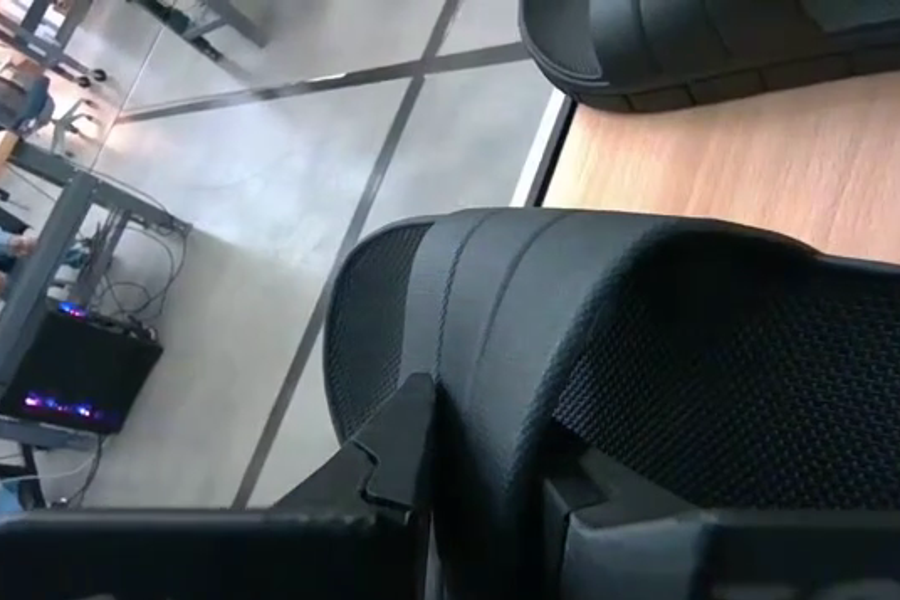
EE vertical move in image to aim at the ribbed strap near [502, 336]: up
